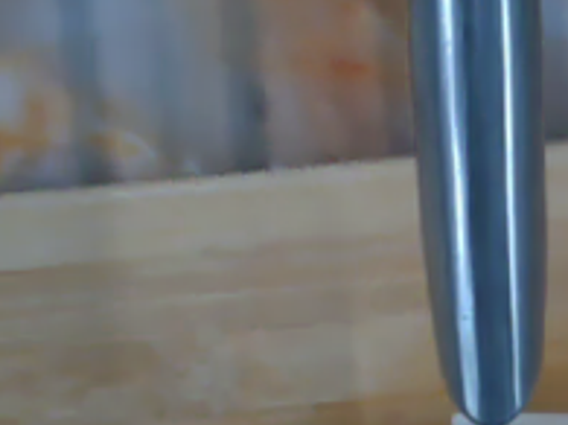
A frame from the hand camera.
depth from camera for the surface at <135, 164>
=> 35.0cm
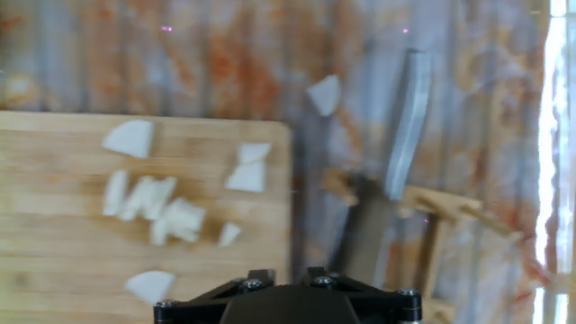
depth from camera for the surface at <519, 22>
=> 39.9cm
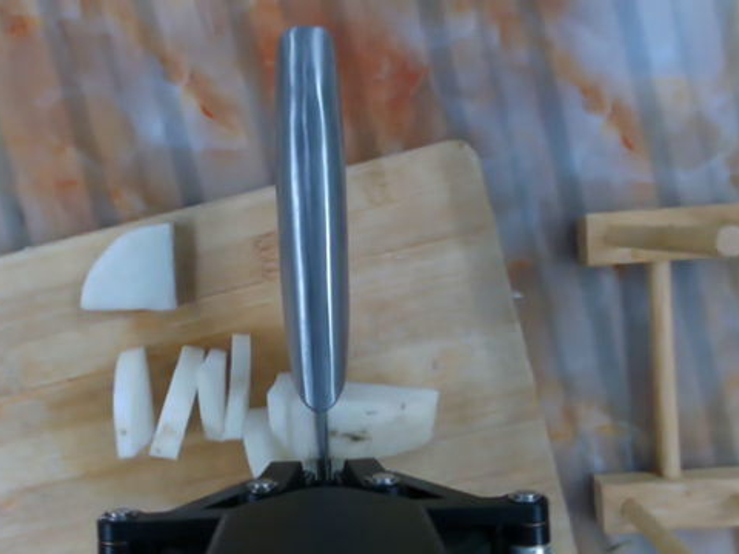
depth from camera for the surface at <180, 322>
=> 29.1cm
